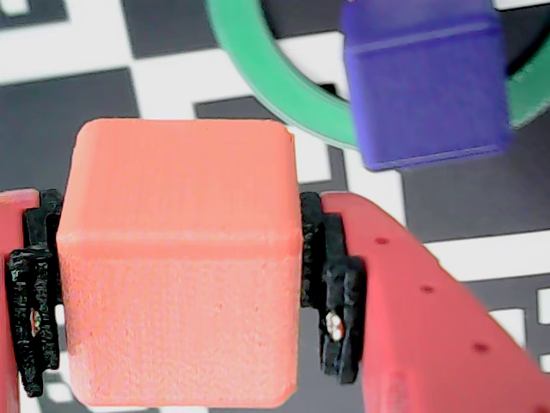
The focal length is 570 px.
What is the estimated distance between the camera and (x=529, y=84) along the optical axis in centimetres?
16.6

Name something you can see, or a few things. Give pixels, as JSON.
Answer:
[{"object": "orange cube", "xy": [176, 258]}, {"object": "blue cube", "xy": [421, 82]}]

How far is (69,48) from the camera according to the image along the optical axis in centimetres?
17.0

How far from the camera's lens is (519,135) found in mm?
173

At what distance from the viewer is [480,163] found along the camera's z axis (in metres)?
0.179

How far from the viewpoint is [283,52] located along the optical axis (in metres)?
0.167

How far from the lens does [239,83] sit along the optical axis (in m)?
0.172

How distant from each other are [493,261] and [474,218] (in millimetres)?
18

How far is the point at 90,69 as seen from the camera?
0.172 meters

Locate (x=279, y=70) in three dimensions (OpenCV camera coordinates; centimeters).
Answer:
(-0.4, -4.0, 16.8)

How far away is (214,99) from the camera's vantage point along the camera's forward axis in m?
0.174

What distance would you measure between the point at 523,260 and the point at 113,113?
14.6 centimetres

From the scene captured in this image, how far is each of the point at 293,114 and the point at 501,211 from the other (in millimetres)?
76

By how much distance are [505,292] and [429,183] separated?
0.051 m

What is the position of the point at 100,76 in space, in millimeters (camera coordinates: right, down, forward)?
(-61, -40, 173)
